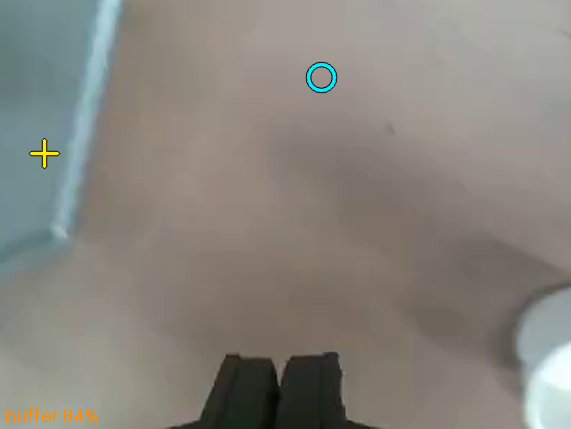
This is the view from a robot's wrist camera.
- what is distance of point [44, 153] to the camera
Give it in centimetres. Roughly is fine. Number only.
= 41
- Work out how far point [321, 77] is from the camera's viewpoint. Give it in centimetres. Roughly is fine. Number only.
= 39
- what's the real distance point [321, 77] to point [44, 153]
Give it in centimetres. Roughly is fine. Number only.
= 21
